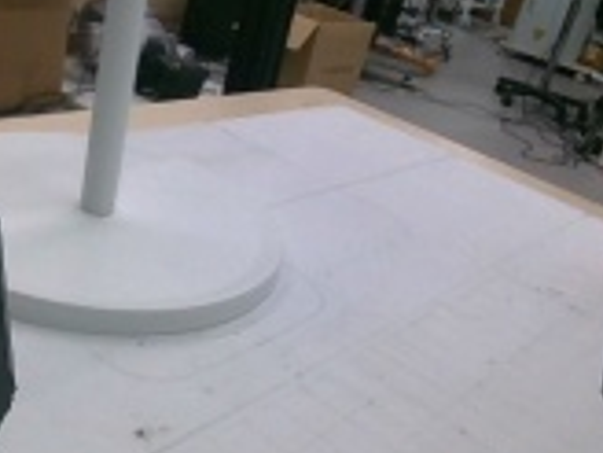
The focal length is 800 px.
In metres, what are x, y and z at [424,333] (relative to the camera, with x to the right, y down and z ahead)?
(0.063, 0.056, 0.424)

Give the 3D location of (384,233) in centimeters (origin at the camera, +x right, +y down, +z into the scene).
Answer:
(5.3, 0.5, 53.4)

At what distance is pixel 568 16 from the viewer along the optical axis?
4.37 meters

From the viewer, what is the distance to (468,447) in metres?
0.34

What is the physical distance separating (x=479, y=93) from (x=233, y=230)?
12.935 feet

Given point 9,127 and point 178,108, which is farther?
point 178,108

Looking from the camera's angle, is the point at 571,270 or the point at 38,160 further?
the point at 571,270

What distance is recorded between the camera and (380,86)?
147.89 inches

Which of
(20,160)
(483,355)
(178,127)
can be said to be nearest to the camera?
(483,355)

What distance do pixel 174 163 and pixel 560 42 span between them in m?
4.23

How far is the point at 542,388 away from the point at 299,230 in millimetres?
173

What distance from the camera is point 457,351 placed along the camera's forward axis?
41.5 centimetres

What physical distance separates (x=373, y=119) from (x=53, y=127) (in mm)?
328

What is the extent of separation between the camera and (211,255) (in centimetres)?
41.7

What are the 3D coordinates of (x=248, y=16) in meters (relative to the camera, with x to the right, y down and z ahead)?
(-0.110, -0.419, 1.594)

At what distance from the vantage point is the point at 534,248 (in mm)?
576

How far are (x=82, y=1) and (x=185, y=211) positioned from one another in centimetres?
245.3

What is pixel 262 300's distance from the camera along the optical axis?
0.41 m

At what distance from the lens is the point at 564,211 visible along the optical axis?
668mm

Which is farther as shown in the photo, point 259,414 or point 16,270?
point 16,270

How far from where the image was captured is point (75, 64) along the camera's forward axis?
8.895 feet

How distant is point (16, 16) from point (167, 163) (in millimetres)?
1979

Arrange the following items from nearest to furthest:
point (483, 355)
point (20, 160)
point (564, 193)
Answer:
point (483, 355) → point (20, 160) → point (564, 193)
